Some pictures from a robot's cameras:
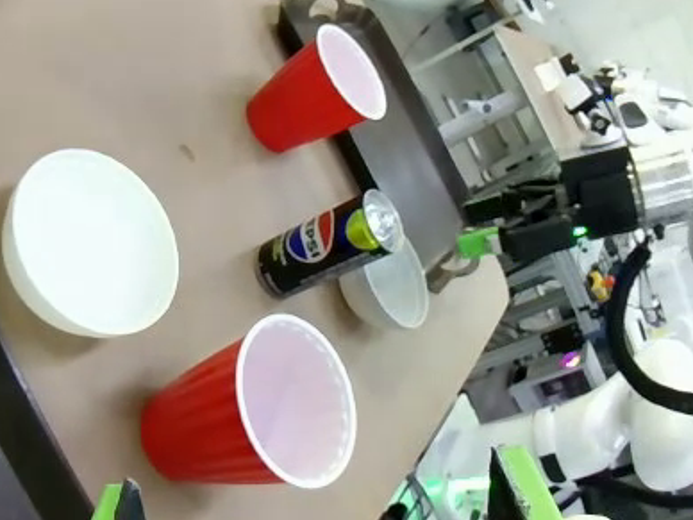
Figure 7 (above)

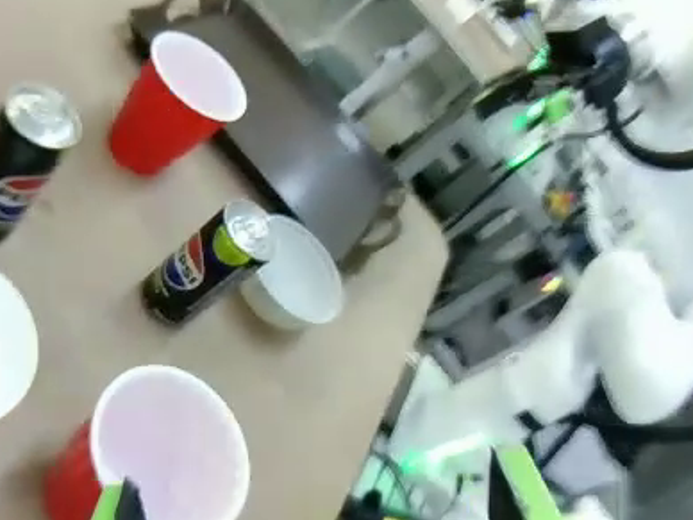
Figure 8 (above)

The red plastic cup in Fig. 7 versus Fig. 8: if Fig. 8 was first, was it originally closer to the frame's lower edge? no
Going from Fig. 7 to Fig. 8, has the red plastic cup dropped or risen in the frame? risen
